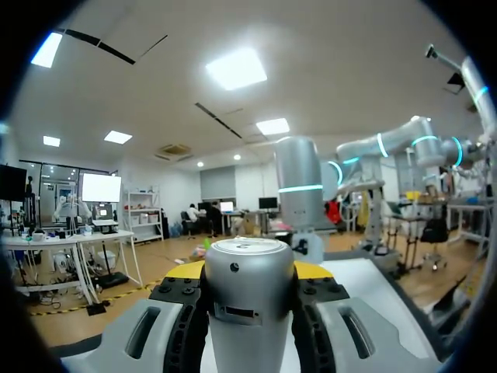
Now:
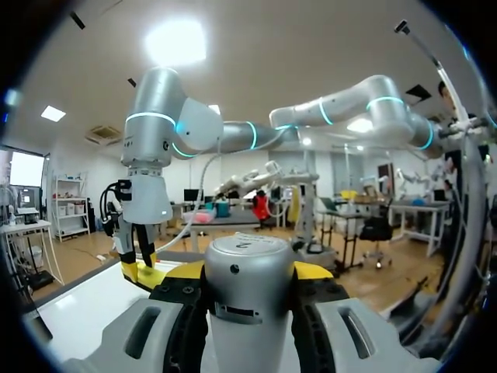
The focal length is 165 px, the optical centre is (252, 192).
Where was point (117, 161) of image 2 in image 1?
[190, 175]
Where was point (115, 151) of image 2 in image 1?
[187, 165]
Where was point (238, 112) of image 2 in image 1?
[304, 122]
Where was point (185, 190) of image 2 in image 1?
[260, 199]
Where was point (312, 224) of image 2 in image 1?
[380, 228]
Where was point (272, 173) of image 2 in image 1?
[347, 184]
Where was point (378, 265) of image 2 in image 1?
[434, 267]
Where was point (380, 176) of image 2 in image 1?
[440, 172]
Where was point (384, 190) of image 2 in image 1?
[444, 188]
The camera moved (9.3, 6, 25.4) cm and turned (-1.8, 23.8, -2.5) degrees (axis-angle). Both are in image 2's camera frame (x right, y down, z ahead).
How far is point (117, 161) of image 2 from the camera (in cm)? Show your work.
In image 1: (190, 175)
Lens distortion: too large to triangulate
Depth by eye ≈ 401.7 cm
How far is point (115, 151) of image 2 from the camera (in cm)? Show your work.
In image 1: (187, 165)
Lens distortion: too large to triangulate
Depth by eye ≈ 371.9 cm
